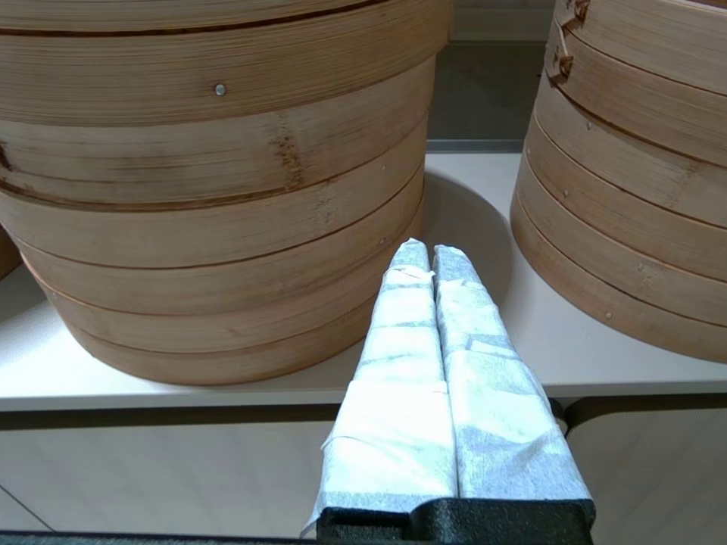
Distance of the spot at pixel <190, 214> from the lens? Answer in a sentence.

In camera coordinates, the spot at pixel <190, 214> has a depth of 0.227 metres.

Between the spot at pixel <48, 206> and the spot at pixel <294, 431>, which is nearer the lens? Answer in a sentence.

Out of the spot at pixel <294, 431> and the spot at pixel <48, 206>, closest to the camera is the spot at pixel <48, 206>.

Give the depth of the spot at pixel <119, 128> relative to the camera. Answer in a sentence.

The camera is separated from the spot at pixel <119, 128> by 0.197 metres.

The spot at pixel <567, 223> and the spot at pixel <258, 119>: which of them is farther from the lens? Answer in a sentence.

Between the spot at pixel <567, 223> and the spot at pixel <258, 119>, the one lying at greater depth is the spot at pixel <567, 223>.

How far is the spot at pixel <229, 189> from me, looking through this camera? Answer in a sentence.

The spot at pixel <229, 189> appears at a camera distance of 0.222 metres.

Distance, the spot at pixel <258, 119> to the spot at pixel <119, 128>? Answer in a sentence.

The 3D distance between the spot at pixel <258, 119> and the spot at pixel <119, 128> comes to 0.054 metres.

